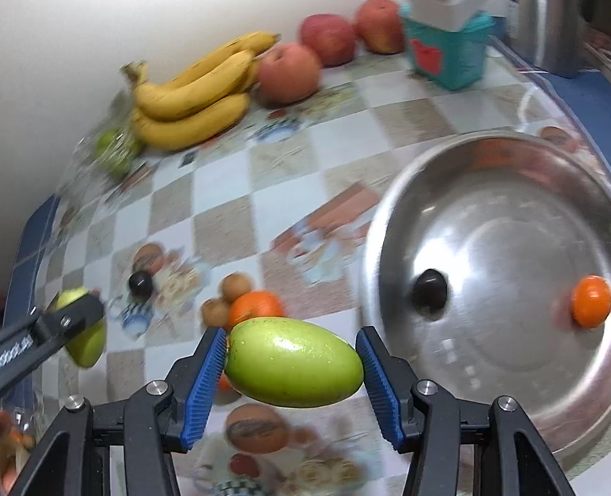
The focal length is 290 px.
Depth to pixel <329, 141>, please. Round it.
10in, roughly.

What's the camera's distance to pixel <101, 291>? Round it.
11in, roughly.

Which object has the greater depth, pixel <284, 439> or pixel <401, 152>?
Pixel <401, 152>, I'd say.

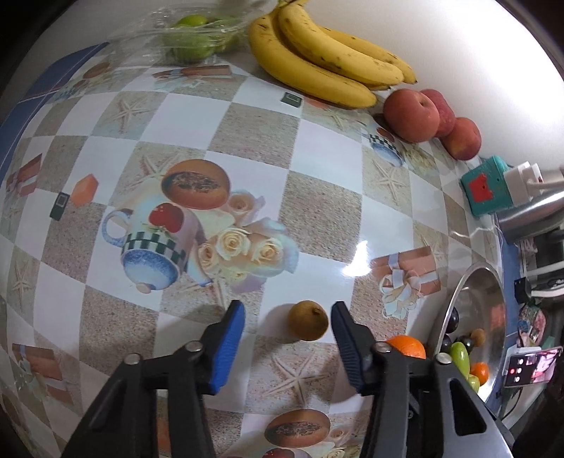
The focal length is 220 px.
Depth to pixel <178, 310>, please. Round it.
5in, roughly.

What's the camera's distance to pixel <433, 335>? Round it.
6in, roughly.

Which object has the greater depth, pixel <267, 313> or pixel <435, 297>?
Pixel <435, 297>, I'd say.

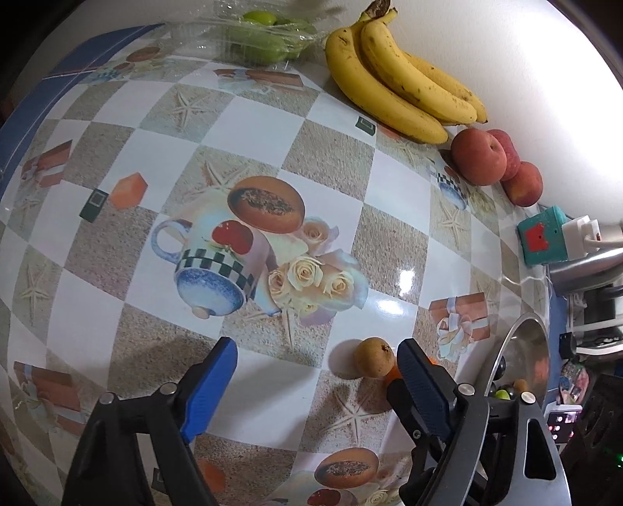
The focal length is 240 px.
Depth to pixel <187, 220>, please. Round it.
5in, roughly.

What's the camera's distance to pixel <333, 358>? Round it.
6in, roughly.

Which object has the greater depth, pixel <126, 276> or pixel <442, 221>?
Pixel <442, 221>, I'd say.

